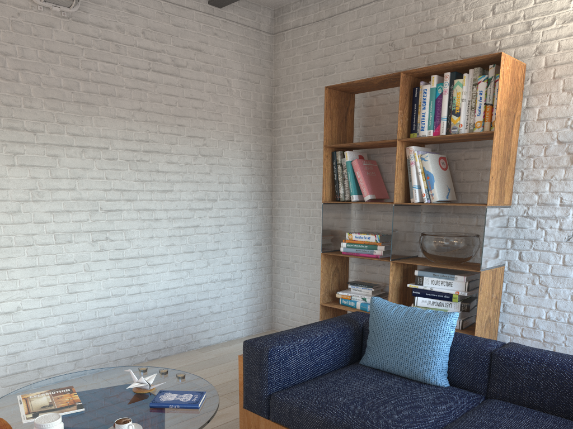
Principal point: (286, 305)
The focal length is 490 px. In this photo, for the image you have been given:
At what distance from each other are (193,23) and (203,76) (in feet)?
1.30

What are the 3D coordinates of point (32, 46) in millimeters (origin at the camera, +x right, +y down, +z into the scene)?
(-1636, -1671, 3146)

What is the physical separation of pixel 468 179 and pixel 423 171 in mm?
376

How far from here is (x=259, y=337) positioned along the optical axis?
8.55ft

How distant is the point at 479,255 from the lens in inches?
135

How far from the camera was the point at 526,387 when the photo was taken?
7.65ft

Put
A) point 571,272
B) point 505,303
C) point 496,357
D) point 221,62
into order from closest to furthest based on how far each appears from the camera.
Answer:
1. point 496,357
2. point 571,272
3. point 505,303
4. point 221,62

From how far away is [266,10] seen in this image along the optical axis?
439cm

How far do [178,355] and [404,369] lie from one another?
2299 mm

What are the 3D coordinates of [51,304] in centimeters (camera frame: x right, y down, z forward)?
(-168, 0, 349)

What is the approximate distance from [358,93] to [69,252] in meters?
2.51

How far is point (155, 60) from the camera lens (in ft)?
12.3

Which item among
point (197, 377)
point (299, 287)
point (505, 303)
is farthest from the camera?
point (299, 287)

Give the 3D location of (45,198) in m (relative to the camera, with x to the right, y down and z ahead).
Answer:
(-1.65, -0.74, 3.35)

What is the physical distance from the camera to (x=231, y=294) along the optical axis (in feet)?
15.3

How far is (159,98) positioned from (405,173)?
78.5 inches

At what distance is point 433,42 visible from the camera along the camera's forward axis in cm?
344

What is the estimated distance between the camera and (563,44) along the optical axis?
289cm

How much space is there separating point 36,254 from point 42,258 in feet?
0.14

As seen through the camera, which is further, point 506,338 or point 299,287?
point 299,287

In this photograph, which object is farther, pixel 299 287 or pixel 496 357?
pixel 299 287

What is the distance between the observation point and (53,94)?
3.28 meters

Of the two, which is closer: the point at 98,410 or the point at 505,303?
the point at 98,410
